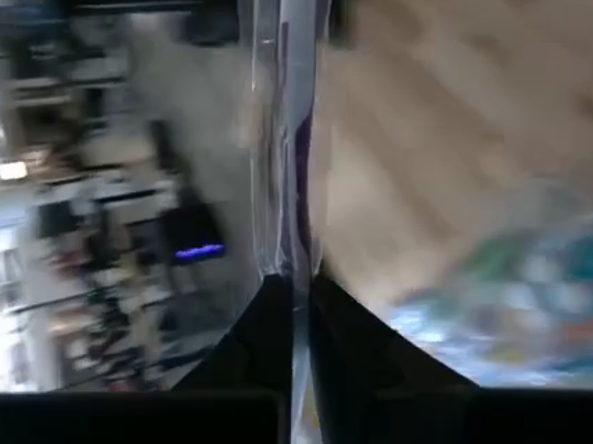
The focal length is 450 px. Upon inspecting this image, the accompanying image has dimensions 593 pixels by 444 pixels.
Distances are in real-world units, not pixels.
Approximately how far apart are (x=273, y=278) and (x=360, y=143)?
59.0 cm

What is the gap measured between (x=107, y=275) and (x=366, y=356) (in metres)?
3.873

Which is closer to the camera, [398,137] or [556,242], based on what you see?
[556,242]

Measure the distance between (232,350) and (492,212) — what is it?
1.595 feet

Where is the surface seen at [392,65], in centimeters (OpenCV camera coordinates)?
(12.1, -19.9, 58.2)

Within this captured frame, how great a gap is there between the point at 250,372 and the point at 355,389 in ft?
0.054

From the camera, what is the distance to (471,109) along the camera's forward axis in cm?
49.5

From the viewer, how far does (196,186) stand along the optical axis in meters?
3.855

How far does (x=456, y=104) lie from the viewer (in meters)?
0.509

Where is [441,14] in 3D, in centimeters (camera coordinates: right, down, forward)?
(15.7, -22.8, 50.3)

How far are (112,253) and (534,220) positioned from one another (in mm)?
3685

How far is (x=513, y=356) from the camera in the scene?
334 mm

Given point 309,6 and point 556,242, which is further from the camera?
point 556,242

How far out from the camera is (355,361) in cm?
6.8

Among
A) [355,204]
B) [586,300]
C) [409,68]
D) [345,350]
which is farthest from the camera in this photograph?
[355,204]

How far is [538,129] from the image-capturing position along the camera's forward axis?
43.6 cm

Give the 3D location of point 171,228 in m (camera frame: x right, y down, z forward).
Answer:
(-1.099, 0.060, 3.849)

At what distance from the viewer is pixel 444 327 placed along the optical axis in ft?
1.175

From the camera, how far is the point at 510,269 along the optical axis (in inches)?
14.77

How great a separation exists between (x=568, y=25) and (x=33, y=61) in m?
4.272

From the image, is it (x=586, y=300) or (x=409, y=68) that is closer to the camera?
(x=586, y=300)

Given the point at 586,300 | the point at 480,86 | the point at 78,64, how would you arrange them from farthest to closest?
the point at 78,64 → the point at 480,86 → the point at 586,300

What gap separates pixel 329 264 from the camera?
82.0 cm
